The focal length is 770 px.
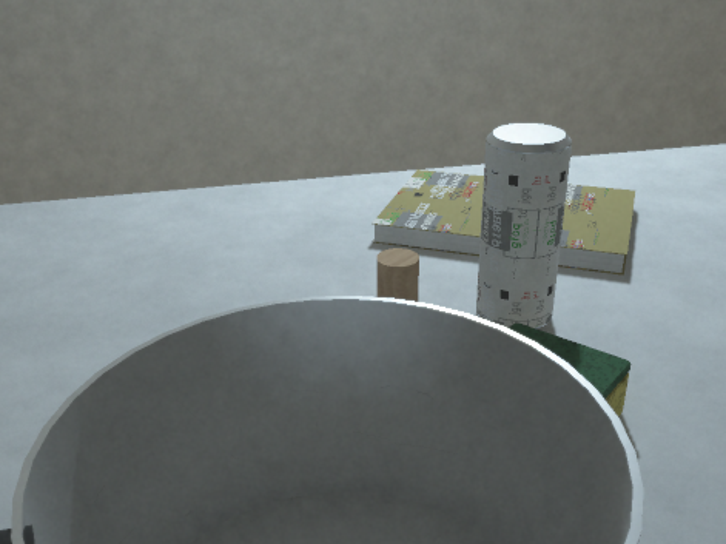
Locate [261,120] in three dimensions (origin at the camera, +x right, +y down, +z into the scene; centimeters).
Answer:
(-37.2, -55.2, 282.5)

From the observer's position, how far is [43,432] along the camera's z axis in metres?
0.263

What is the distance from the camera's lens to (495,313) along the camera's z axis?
52.9 cm

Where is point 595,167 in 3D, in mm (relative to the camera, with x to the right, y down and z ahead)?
(247, -111, 828)

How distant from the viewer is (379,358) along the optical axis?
0.355 meters

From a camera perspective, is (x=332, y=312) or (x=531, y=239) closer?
(x=332, y=312)

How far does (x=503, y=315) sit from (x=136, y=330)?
0.845 feet

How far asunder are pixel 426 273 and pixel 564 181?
158 mm

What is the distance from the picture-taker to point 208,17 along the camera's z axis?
2.628 meters

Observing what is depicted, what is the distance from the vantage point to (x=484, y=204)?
0.509 metres

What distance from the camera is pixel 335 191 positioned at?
0.780 m

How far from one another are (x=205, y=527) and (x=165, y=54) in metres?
2.514

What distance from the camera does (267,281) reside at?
23.97 inches

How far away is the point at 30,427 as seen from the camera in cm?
44.8

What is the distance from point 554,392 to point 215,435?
0.154 meters

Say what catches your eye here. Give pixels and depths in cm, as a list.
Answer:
- can (521, 222): 49.2 cm
- book (457, 210): 68.3 cm
- cylinder (398, 275): 52.6 cm
